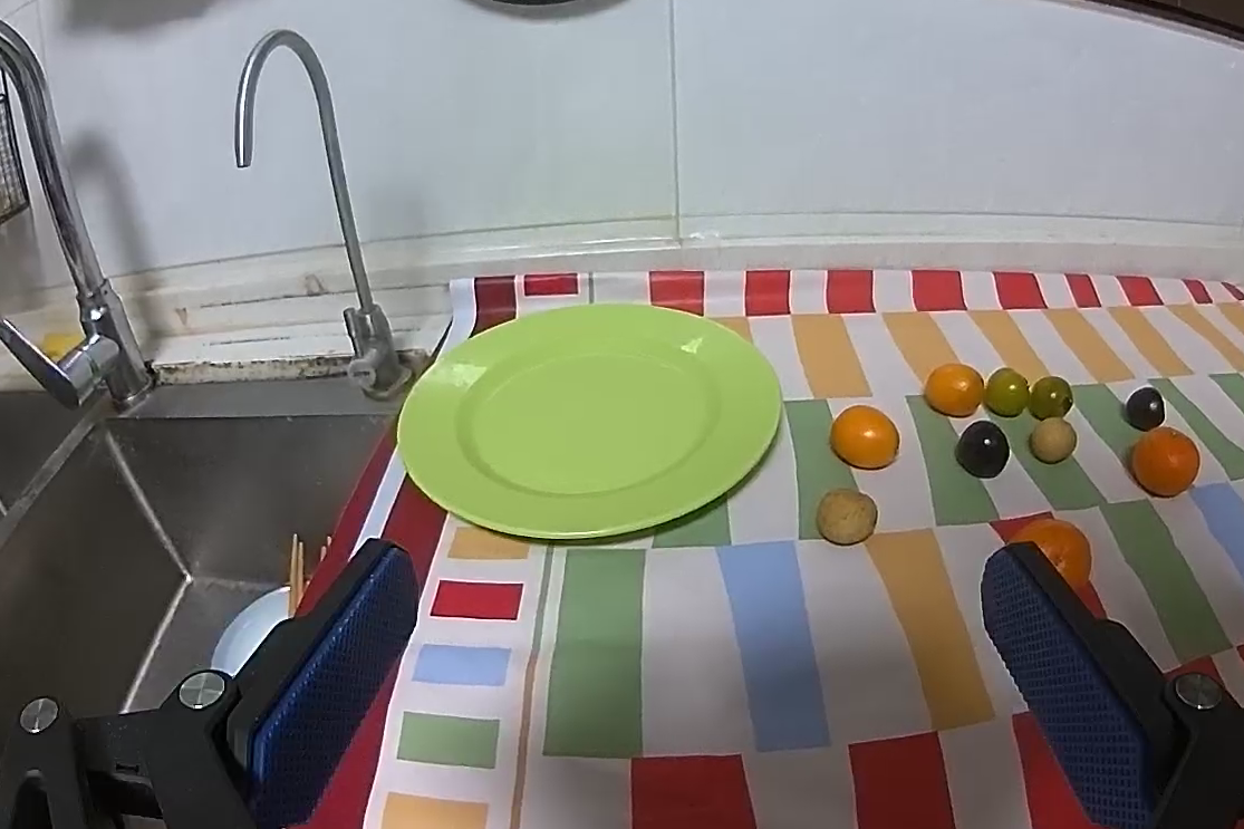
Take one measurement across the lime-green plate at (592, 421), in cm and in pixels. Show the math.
Real size ≈ 21.8 cm
Edges: (397, 445), (780, 397)
Apparent size = sqrt((780 - 397)^2 + (445 - 397)^2) = 386 px
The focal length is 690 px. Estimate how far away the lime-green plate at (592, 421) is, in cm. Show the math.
Distance from the camera = focal length * real size / apparent size = 690 * 21.8 / 386 = 39.0 cm
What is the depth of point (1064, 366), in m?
0.44
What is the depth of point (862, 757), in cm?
21.8
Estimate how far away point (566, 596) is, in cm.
29.0
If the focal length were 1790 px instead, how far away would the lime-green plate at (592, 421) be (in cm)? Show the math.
Distance from the camera = focal length * real size / apparent size = 1790 * 21.8 / 386 = 101.1 cm
